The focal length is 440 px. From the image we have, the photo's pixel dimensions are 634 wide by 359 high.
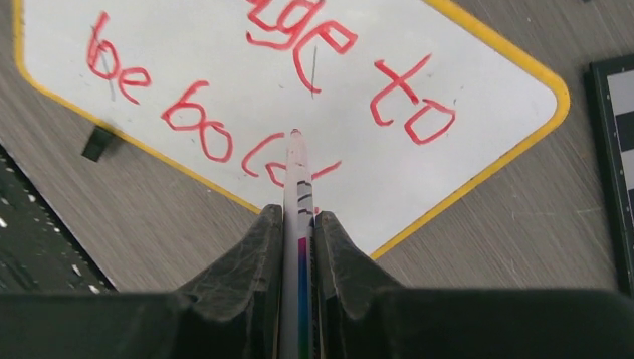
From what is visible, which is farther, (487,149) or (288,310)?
(487,149)

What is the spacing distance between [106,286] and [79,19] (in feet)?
0.69

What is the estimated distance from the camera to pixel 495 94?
22.0 centimetres

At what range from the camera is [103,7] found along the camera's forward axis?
0.807 ft

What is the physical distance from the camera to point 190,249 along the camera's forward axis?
361mm

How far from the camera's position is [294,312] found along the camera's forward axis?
108 mm

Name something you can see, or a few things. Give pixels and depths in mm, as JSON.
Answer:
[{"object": "slim marker", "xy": [296, 179], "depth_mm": 149}]

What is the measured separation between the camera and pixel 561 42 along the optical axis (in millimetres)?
407

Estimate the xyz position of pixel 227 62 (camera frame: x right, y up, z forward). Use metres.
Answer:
(-0.053, 0.069, 0.252)

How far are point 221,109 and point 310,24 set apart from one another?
90 mm

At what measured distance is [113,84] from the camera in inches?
11.26

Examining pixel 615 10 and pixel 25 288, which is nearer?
pixel 25 288

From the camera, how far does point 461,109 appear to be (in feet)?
0.76

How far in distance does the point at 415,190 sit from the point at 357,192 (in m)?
0.04

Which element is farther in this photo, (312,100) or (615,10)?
(615,10)

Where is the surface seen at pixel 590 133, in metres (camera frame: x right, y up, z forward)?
(0.263, 0.045, 0.419)

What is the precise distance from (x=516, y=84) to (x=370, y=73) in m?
0.07

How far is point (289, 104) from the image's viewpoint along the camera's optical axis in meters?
0.26
